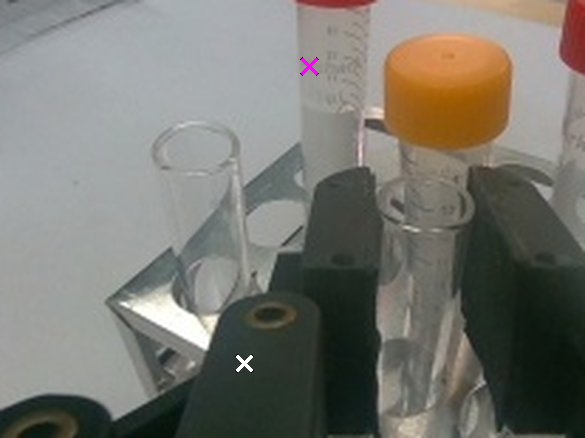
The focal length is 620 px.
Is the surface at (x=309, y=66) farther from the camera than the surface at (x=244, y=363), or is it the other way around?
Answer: the surface at (x=309, y=66)
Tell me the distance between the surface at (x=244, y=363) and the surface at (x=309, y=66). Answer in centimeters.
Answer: ~9.3 cm
